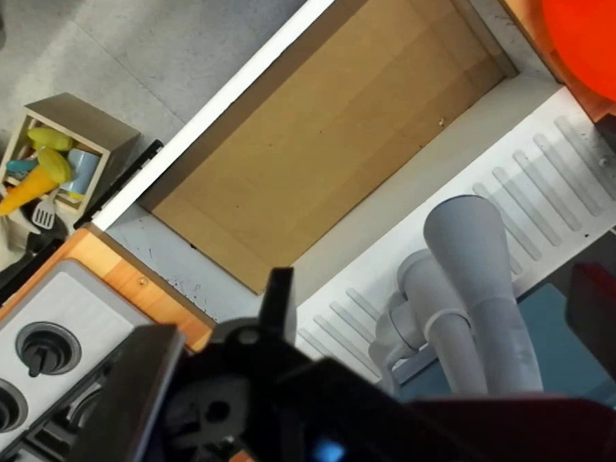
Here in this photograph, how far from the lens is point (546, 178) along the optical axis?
354 millimetres

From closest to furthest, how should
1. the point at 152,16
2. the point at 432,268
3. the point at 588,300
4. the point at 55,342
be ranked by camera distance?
the point at 588,300
the point at 432,268
the point at 55,342
the point at 152,16

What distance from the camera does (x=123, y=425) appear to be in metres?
0.089

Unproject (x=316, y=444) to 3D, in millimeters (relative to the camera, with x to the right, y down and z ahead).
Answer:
(2, 43, 101)

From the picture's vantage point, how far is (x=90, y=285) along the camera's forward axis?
0.400 meters

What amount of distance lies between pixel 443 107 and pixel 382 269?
160 millimetres

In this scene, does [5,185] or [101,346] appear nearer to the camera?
[101,346]

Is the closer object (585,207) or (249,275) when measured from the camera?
(585,207)

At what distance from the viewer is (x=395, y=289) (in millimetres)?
394

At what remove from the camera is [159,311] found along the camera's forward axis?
0.418 m

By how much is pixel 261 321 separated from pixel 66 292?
0.326 m

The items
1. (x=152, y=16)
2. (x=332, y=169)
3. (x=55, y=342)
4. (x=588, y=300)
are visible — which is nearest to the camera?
(x=588, y=300)

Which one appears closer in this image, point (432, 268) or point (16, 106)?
point (432, 268)

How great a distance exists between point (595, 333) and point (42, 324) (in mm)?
394

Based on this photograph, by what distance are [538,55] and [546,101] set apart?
0.031 metres

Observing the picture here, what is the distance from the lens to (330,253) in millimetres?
445

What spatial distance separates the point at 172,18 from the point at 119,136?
0.214 m

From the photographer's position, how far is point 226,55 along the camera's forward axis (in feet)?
2.801

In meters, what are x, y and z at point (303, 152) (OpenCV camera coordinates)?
(-0.003, -0.071, 0.452)

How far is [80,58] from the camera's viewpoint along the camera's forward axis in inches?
34.55

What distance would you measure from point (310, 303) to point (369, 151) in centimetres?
14.9

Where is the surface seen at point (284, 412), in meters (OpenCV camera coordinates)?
(-0.004, 0.034, 0.095)

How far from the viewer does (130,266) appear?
40.4cm
